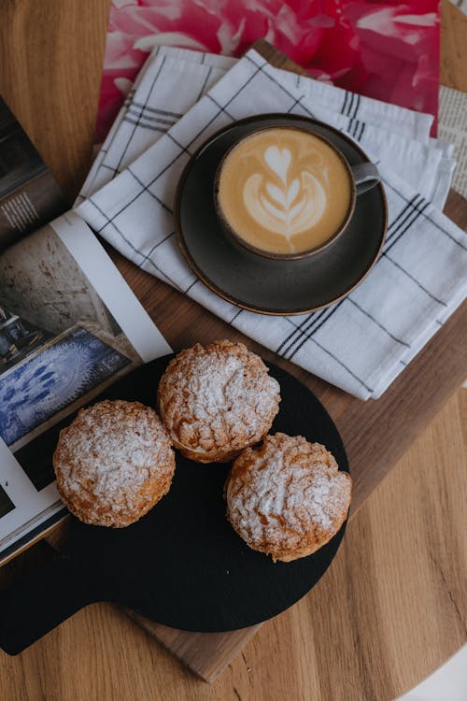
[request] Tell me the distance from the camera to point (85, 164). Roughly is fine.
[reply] 0.82 m.
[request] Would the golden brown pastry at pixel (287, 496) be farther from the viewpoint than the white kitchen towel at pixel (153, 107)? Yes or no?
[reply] No.
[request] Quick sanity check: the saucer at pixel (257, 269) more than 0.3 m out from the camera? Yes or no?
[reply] Yes.
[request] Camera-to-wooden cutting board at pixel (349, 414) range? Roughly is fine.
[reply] 0.78 m.
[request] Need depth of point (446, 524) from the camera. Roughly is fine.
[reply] 0.79 m.
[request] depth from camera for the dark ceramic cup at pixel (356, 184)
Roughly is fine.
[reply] 0.76 m.
